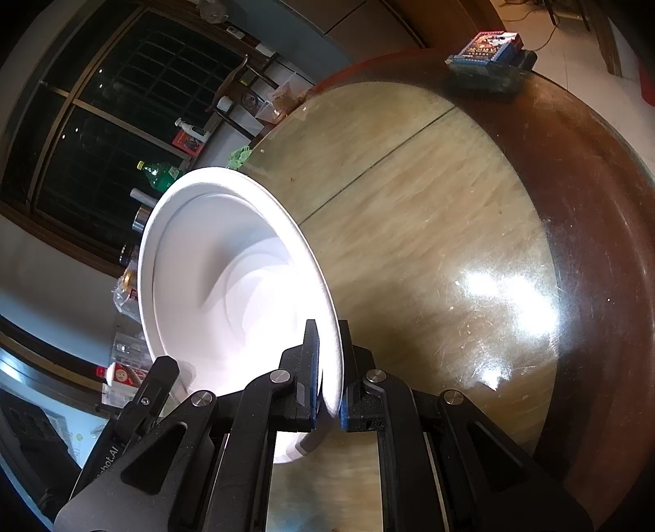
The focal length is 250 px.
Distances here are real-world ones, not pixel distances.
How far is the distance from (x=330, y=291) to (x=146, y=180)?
1.665 meters

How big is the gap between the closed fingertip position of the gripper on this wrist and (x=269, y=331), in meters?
0.040

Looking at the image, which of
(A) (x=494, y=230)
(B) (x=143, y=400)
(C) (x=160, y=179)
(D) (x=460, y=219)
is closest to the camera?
(B) (x=143, y=400)

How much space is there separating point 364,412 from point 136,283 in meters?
0.602

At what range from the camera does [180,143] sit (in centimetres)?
127.3

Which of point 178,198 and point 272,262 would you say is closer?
point 178,198

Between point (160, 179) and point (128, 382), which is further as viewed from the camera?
point (160, 179)

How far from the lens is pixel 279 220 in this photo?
0.272 ft

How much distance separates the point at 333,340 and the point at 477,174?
160 mm

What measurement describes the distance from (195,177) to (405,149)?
191 millimetres

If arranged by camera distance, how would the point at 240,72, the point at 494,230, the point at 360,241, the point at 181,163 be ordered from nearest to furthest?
the point at 494,230
the point at 360,241
the point at 240,72
the point at 181,163

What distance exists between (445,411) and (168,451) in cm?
8.2

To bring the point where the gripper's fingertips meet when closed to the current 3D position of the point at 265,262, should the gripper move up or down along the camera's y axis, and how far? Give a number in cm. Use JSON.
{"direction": "up", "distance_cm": 4.0}

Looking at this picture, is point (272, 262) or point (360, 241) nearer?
point (272, 262)

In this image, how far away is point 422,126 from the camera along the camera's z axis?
0.210 metres

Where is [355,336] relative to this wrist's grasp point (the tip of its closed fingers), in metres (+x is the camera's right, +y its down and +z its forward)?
(0.022, 0.015, 0.052)

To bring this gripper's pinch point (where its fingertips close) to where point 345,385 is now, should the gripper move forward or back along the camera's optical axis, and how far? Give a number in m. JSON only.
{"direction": "back", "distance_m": 0.052}

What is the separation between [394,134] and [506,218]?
0.528ft

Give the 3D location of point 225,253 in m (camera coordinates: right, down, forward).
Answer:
(-0.064, -0.009, 0.154)

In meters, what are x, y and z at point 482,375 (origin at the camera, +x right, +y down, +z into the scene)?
(0.085, 0.059, 0.108)

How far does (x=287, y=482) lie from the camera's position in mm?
162

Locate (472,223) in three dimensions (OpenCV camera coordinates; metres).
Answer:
(0.098, -0.029, 0.144)

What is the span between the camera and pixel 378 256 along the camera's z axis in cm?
19.4

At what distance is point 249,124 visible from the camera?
1314mm

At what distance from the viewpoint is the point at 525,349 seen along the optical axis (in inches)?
3.74

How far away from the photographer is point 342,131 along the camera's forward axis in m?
0.318

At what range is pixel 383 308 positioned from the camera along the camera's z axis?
0.173 m
